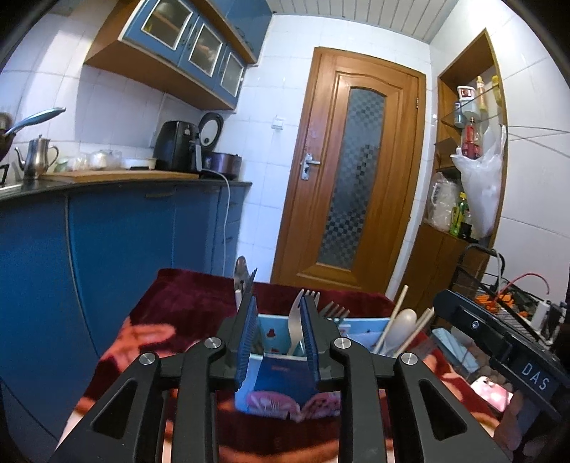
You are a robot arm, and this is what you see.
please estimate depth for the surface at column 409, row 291 1145 mm.
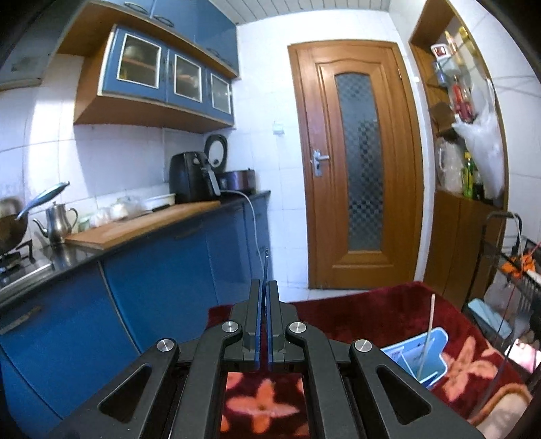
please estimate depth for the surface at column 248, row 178 1355 mm.
